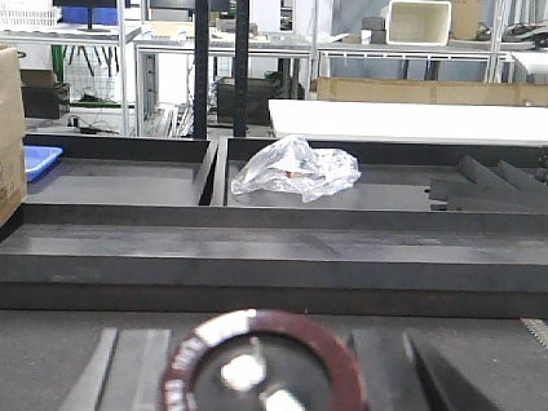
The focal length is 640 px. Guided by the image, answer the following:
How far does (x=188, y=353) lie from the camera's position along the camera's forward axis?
8.9cm

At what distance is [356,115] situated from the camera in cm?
215.4

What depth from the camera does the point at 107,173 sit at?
1.591 m

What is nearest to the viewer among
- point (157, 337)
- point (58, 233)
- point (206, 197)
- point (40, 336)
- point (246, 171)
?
point (157, 337)

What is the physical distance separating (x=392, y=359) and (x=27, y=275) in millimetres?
736

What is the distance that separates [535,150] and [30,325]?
1.438 m

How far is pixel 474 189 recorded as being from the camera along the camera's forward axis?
1531 millimetres

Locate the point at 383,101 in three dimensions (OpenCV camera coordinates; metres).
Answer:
(0.567, -0.540, 3.333)

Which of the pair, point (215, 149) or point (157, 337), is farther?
point (215, 149)

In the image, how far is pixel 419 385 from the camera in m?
0.094

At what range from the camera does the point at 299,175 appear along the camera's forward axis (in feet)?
4.915

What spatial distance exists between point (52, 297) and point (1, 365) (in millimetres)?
116

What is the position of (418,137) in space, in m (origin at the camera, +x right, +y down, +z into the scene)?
(0.422, -0.198, 1.885)

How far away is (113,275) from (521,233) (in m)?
0.672

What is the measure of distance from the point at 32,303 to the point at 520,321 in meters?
0.602

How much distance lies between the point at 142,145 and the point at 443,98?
2.132m

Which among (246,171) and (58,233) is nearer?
(58,233)

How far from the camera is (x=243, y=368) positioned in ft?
0.283

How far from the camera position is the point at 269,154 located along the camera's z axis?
1.558m

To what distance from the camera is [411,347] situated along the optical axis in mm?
104

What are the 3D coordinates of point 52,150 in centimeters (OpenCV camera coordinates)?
(-58.6, -14.5, 168.2)

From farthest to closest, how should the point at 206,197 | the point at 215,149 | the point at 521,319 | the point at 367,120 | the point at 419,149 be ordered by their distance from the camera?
the point at 367,120
the point at 419,149
the point at 215,149
the point at 206,197
the point at 521,319

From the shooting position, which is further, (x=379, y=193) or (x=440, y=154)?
(x=440, y=154)
